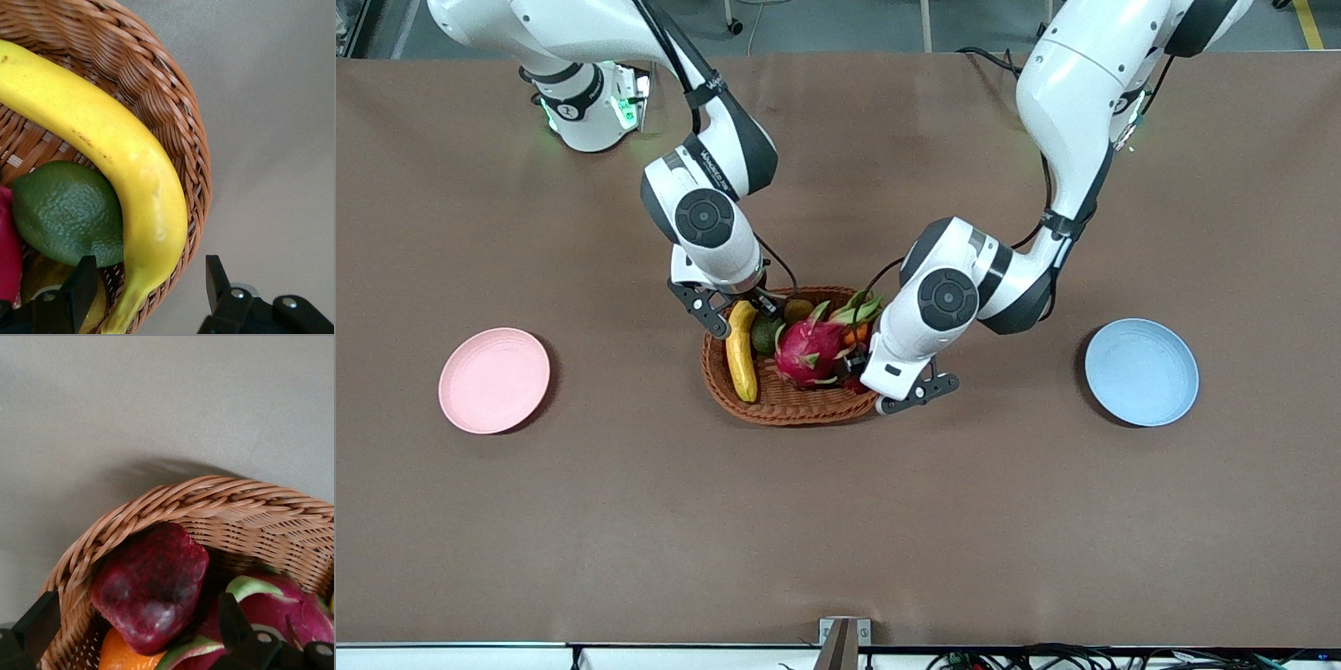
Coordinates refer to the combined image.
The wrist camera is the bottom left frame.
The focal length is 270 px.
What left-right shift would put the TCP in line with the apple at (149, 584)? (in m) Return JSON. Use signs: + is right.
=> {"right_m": 0.007}
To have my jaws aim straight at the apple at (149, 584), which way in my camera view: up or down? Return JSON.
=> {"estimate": "up"}
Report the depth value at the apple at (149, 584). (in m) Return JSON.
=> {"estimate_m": 0.158}
